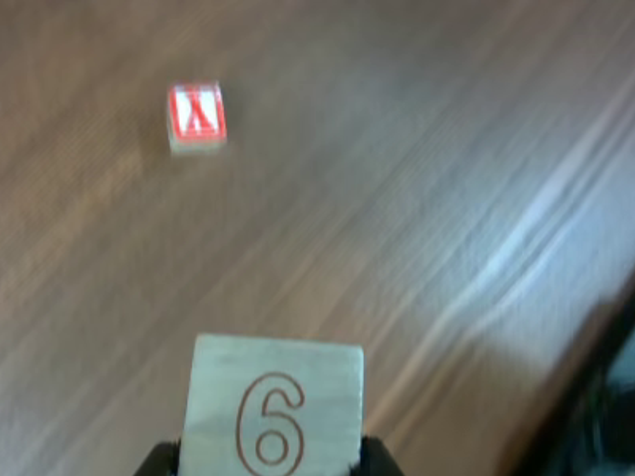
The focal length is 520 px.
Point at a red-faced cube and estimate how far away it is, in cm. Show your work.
Position in the image: (196, 121)
Endpoints: (169, 119), (225, 116)
Apparent size = √((225 − 169)² + (119 − 116)²) = 56 px
True size ≈ 3.2 cm
Depth = focal length × true size / apparent size = 520 × 3.2 / 56 = 29.7 cm
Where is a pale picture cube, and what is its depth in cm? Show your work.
Position in the image: (270, 443)
Endpoints: (186, 419), (359, 435)
Apparent size = √((359 − 186)² + (435 − 419)²) = 174 px
True size ≈ 3.1 cm
Depth = focal length × true size / apparent size = 520 × 3.1 / 174 = 9.3 cm
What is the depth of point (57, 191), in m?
0.306
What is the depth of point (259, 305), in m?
0.338
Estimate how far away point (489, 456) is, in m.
0.384
